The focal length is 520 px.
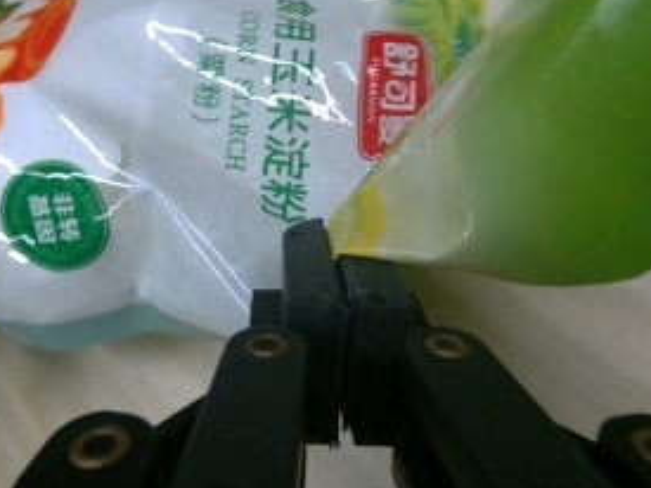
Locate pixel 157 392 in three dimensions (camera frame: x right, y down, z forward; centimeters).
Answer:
(-4.9, 4.3, 14.7)

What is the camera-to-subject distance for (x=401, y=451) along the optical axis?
7.7 centimetres

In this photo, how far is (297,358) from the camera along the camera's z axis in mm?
69

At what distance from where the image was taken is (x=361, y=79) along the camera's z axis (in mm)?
110

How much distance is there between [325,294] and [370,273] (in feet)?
0.035

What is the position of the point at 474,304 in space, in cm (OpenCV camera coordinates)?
(3.8, 1.6, 13.7)

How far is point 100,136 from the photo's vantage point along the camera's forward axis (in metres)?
0.108

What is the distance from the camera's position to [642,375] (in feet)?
0.414

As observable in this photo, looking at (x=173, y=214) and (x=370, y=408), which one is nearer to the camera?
(x=370, y=408)

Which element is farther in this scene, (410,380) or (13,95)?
(13,95)

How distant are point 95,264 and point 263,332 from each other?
0.061 meters

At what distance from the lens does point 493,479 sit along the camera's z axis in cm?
5.1

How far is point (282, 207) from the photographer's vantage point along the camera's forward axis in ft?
0.354

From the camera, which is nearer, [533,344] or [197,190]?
[197,190]

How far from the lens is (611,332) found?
5.09 inches

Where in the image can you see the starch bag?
(136, 171)

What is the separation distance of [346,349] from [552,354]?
0.240ft

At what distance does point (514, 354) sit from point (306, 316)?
0.249 feet
